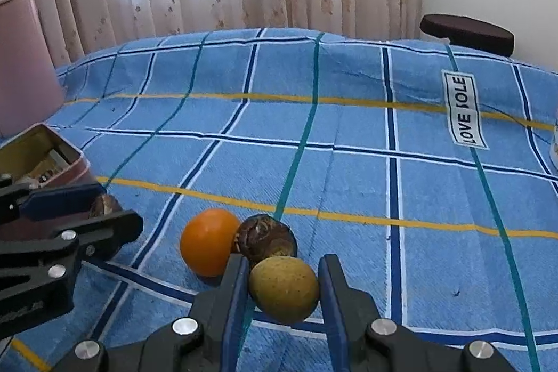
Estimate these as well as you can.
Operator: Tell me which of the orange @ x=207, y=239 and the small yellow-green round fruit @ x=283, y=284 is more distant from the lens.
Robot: orange
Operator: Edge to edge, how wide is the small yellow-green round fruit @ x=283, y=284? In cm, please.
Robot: 2.6
